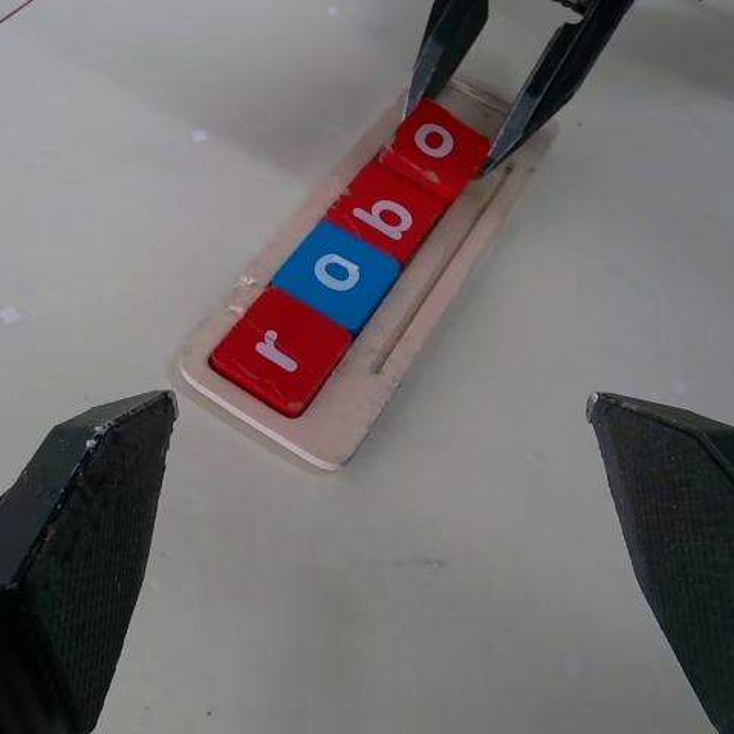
how wide is the red block at [283, 350], more than 2 centimetres? Return a boolean. Answer: true
